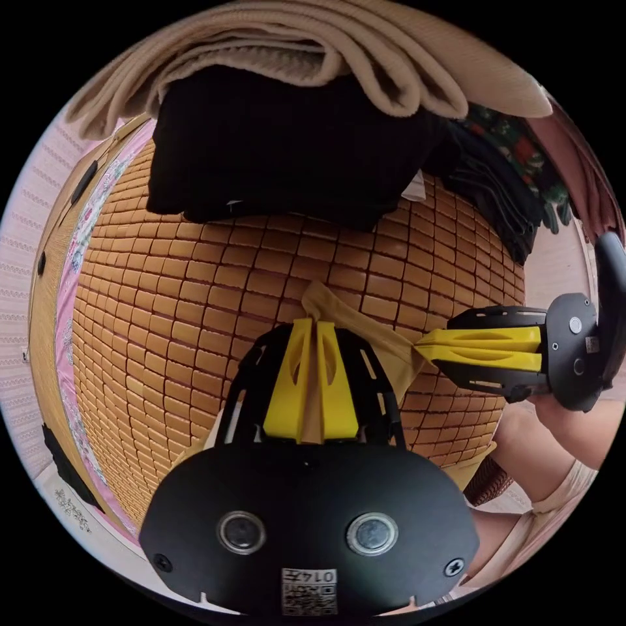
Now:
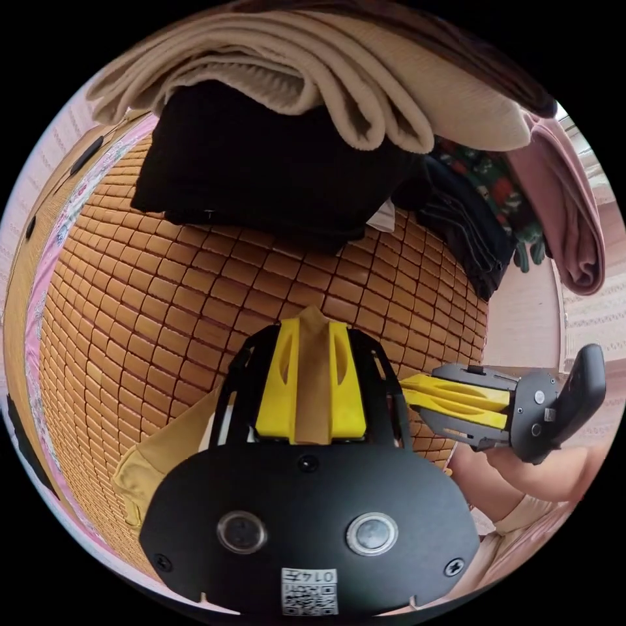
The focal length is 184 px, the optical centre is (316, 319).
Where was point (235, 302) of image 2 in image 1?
[274, 293]
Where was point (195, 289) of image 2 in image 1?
[230, 286]
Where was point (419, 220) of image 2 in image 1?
[447, 186]
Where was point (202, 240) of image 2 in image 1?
[228, 235]
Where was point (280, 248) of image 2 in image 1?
[312, 230]
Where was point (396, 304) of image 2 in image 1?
[438, 276]
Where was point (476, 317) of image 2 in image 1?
[515, 282]
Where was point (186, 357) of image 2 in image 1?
[230, 356]
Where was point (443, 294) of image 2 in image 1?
[481, 261]
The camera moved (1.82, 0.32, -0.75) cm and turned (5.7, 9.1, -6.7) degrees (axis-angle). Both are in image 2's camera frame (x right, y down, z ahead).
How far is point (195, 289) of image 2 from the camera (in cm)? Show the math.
Same point in image 1: (230, 286)
Lens distortion: too large to triangulate
Depth by eye ≈ 19.0 cm
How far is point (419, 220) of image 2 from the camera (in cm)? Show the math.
Same point in image 1: (447, 186)
Lens distortion: too large to triangulate
Depth by eye ≈ 26.9 cm
